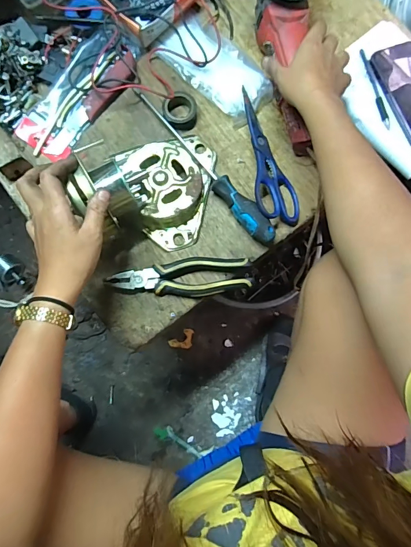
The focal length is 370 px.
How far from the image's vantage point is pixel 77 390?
0.790 metres

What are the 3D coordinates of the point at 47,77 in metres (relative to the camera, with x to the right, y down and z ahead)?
(-0.233, -0.289, 0.548)

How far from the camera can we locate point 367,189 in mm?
358

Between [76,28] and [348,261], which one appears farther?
[76,28]

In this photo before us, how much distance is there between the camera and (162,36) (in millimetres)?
571

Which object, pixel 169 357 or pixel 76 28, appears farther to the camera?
pixel 169 357

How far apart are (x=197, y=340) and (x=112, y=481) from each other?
0.395m

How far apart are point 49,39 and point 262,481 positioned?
0.642 metres

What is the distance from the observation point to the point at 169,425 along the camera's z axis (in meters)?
0.792

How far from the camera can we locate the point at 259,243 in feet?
1.722

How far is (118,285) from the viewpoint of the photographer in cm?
49.7

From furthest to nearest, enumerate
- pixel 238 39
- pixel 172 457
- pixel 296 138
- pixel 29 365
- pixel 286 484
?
pixel 172 457 → pixel 238 39 → pixel 296 138 → pixel 29 365 → pixel 286 484

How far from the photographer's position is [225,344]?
81.4cm

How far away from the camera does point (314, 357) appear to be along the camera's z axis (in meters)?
0.451

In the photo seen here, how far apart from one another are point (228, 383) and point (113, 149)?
527 millimetres

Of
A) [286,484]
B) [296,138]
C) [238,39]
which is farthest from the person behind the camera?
[238,39]

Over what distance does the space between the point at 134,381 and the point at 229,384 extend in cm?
20.5

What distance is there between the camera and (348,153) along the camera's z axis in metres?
0.382

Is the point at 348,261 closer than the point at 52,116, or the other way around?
the point at 348,261

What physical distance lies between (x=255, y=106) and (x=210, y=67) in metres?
0.090

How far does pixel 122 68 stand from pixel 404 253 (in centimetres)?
46.6

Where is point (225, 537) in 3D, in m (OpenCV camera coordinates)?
(0.015, 0.200, 0.282)

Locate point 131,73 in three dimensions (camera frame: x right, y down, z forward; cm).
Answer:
(-10.9, -29.5, 54.6)
